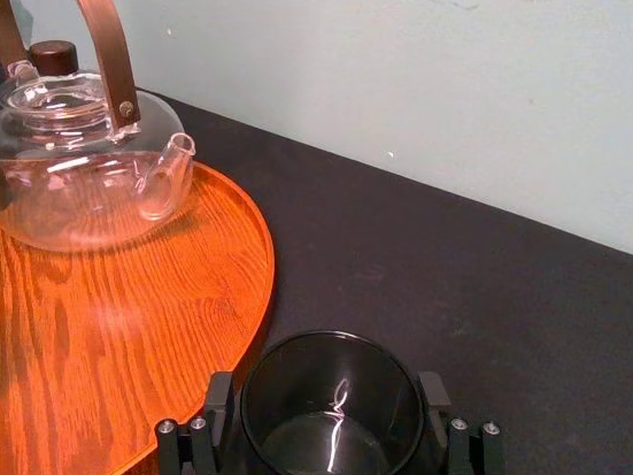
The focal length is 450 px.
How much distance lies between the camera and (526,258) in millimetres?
332

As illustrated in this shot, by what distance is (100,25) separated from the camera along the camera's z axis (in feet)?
0.800

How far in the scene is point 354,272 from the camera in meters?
0.312

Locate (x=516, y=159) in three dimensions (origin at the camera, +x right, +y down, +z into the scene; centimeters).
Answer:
(16.2, -6.3, 36.9)

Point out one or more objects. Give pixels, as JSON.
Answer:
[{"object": "glass", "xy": [330, 431]}]

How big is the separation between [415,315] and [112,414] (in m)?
0.178

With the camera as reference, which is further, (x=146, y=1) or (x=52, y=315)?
(x=146, y=1)

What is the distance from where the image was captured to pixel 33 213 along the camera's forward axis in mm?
284

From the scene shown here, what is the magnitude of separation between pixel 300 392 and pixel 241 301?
0.096m

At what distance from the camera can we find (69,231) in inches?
11.38

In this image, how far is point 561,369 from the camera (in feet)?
0.824

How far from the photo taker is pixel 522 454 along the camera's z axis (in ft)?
0.689

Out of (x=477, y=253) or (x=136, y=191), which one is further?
(x=477, y=253)

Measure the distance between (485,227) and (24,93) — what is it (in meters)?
0.341

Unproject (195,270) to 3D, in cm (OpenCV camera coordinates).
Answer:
(-8.1, 2.2, 30.1)

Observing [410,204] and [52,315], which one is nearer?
[52,315]

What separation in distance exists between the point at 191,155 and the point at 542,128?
261 mm

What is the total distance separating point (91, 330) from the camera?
256 mm
